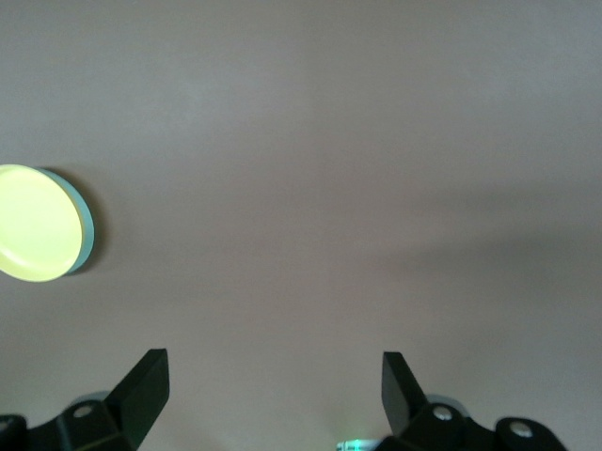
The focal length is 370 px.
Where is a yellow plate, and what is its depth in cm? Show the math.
Position in the image: (40, 225)
Edge pixels: (41, 172), (41, 281)
Span in pixels = 281 - 172 = 109 px
Real span: about 18.0 cm
Distance = focal length * real span / span in pixels = 370 * 18.0 / 109 = 61.1 cm
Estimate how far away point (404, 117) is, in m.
0.504
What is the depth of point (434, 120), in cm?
50.2
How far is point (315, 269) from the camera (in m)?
0.572
